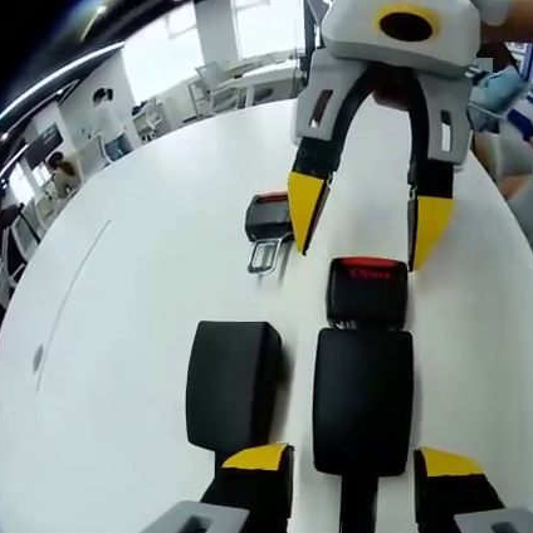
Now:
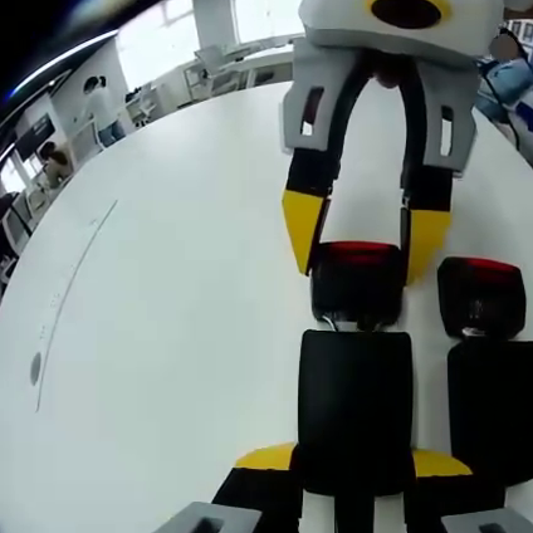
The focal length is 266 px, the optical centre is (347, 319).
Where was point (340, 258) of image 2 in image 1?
moved
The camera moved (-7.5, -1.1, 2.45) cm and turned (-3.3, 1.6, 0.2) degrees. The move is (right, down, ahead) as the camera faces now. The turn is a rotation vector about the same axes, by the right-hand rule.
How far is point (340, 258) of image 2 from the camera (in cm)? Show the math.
Match in image 1: it moved, so can't triangulate
Depth ≈ 14.7 cm
